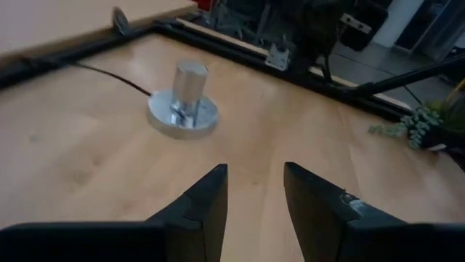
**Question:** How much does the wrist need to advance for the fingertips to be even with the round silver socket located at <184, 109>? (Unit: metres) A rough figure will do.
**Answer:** 0.21

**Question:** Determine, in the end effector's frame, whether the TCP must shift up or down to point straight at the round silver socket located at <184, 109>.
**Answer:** down

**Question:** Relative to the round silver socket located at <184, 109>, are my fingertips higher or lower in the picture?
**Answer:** lower

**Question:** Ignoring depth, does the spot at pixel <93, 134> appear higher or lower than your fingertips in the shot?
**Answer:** higher

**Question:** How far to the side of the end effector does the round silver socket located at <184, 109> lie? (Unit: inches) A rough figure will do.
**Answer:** left by 3

